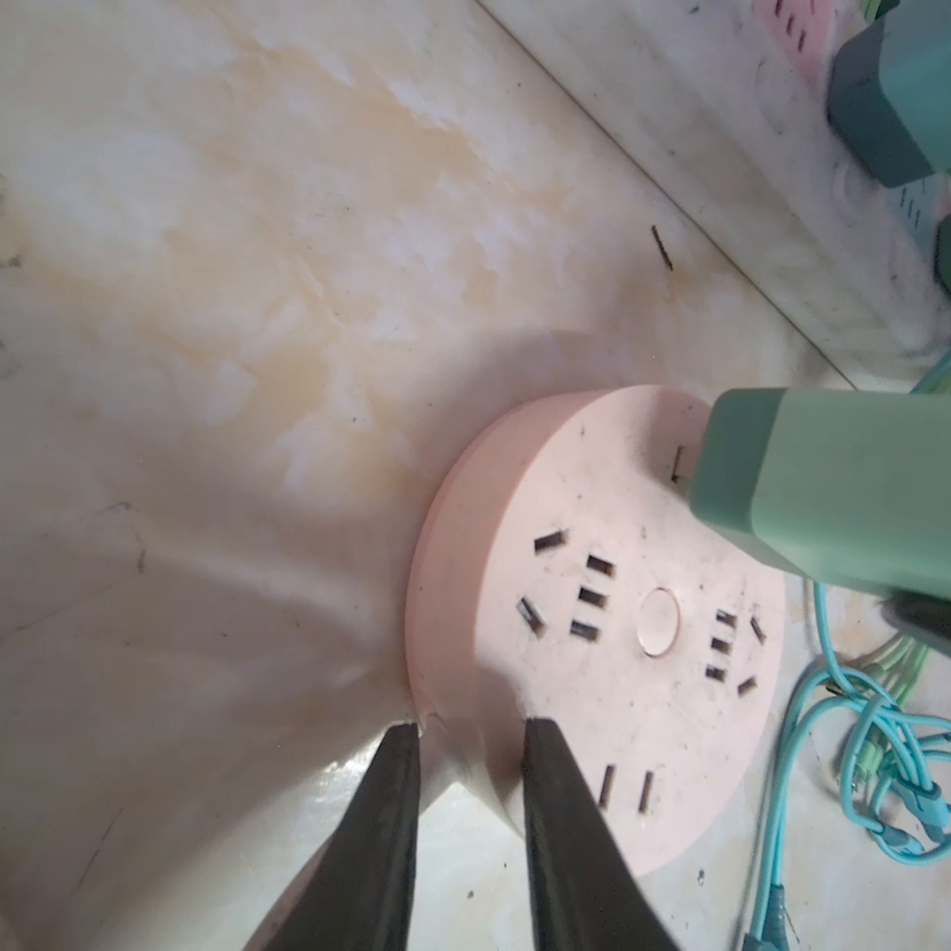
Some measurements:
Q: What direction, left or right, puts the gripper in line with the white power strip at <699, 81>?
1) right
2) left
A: 1
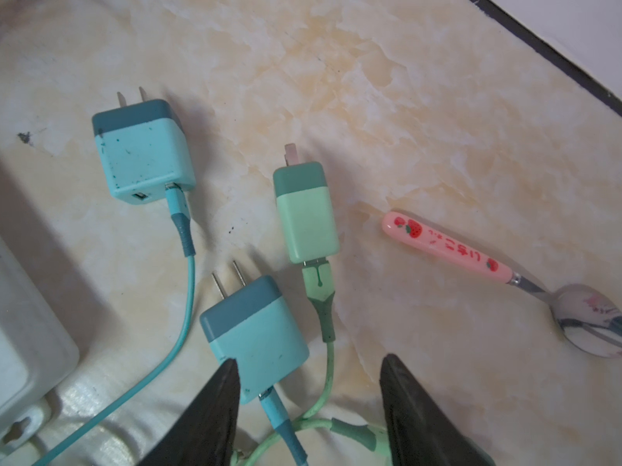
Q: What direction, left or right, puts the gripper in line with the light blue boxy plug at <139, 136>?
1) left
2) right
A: 1
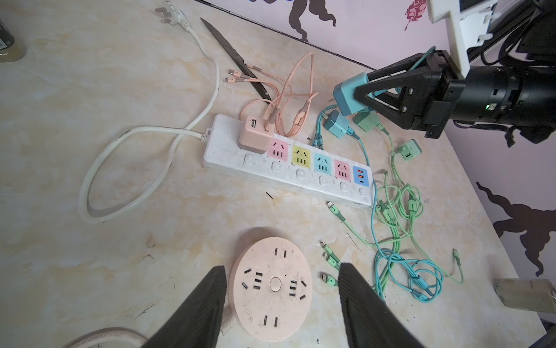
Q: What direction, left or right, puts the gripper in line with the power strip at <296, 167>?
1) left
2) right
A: 2
